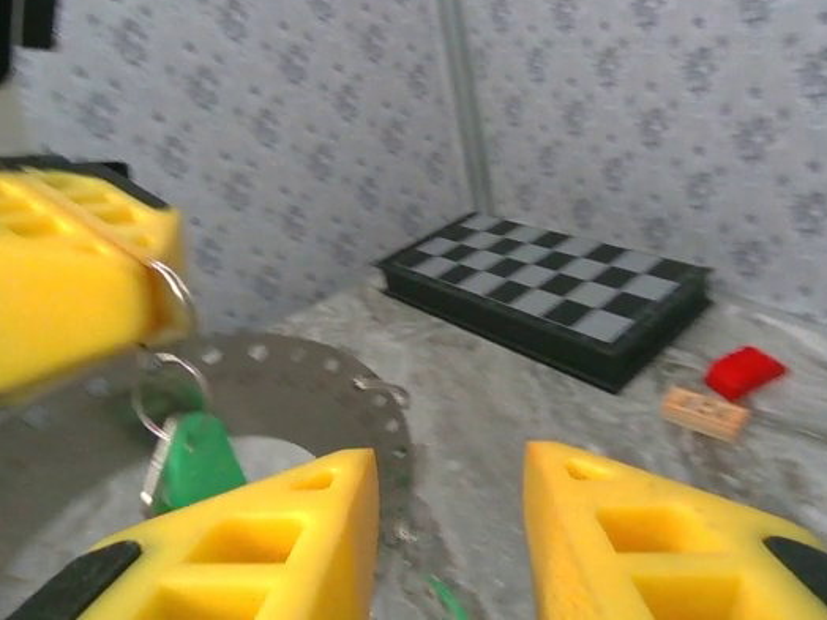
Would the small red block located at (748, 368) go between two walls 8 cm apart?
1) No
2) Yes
2)
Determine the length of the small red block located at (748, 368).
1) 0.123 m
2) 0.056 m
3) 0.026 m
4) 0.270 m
2)
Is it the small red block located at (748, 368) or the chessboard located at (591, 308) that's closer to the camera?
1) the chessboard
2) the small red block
2)
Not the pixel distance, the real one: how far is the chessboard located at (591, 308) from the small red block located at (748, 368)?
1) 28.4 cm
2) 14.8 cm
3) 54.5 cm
2)
